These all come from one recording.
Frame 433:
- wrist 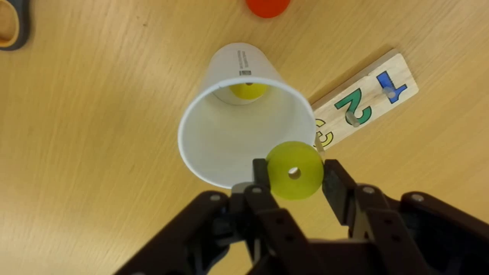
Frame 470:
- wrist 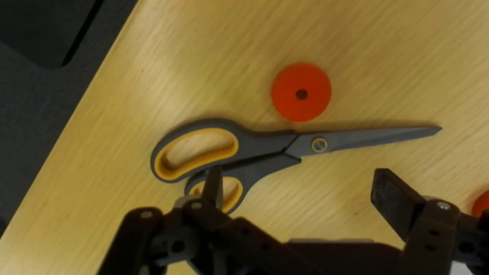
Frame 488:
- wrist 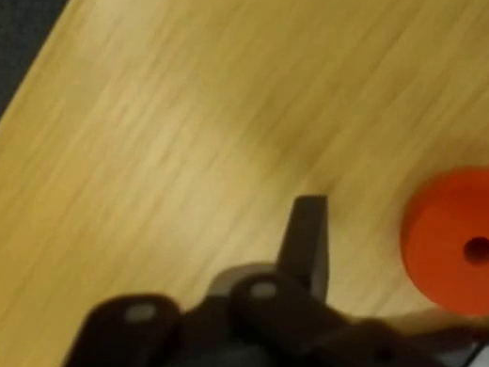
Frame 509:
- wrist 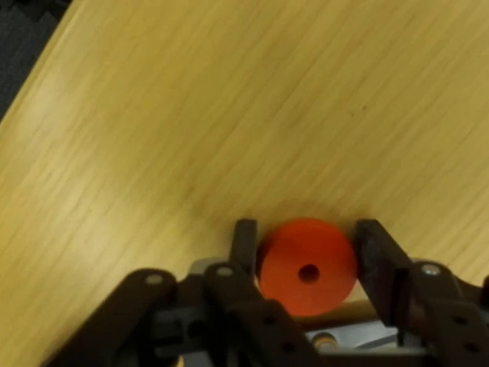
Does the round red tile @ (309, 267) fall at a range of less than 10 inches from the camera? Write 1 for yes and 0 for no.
1
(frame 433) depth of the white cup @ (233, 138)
~9.4 inches.
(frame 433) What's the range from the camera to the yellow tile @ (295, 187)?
~6.5 inches.
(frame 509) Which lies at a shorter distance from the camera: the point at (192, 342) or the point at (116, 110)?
The point at (192, 342).
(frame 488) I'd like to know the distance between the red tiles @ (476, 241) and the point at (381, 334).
~3.0 inches.
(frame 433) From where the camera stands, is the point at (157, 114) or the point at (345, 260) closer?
The point at (345, 260).
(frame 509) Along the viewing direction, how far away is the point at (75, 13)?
~5.8 inches.
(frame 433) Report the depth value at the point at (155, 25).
~9.3 inches.
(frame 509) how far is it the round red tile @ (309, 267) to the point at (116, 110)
~3.5 inches.
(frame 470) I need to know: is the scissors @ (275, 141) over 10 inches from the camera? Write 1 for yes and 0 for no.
0
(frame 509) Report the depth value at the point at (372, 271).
~6.3 inches.
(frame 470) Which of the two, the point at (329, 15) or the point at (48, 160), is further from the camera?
The point at (48, 160).
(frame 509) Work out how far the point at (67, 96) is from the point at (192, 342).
~3.6 inches.
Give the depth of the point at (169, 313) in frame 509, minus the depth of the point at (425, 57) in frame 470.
-2.5 inches.
